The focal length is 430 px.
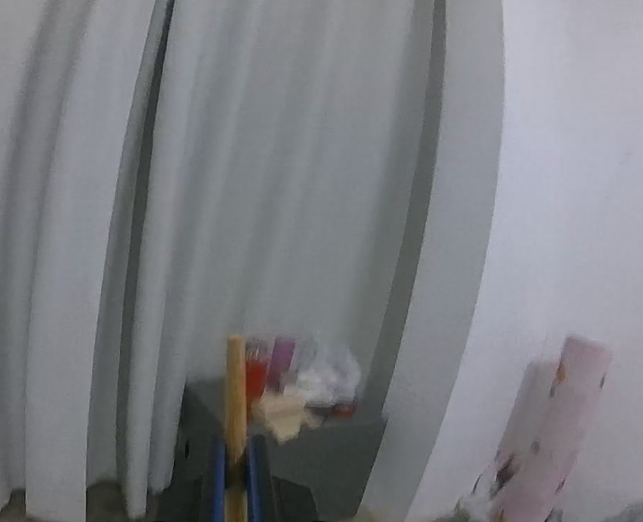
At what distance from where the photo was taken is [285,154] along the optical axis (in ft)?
4.098

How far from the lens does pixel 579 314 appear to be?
1.570 metres

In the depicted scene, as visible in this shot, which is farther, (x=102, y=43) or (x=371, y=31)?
(x=371, y=31)

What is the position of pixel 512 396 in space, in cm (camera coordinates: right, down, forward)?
(75.5, 47.3, 149.2)

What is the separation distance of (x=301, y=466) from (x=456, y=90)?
4.313 ft

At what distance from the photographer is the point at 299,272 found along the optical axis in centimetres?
134.7

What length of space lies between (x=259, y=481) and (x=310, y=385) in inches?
45.82

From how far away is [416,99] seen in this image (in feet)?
4.903

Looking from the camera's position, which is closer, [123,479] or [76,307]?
[76,307]

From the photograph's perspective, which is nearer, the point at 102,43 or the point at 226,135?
the point at 102,43

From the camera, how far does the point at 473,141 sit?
4.370 feet

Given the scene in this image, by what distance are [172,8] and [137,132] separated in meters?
0.344

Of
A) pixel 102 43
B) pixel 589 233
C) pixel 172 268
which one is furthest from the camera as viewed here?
pixel 589 233

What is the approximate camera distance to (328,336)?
140.4 centimetres

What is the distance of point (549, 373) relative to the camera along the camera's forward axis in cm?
141.9

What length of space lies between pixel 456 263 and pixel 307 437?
70.5cm

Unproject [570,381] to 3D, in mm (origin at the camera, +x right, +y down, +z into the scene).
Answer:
(865, 346, 1252)

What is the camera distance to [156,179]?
2.938 ft

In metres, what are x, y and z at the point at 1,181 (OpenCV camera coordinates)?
(-0.681, -0.215, 0.756)

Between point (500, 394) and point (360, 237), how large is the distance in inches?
29.66

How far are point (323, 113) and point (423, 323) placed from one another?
2.406 ft

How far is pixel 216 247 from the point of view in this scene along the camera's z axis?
1.146 m

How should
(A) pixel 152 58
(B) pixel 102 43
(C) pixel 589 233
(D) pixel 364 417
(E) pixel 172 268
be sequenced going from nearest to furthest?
(B) pixel 102 43, (A) pixel 152 58, (E) pixel 172 268, (D) pixel 364 417, (C) pixel 589 233
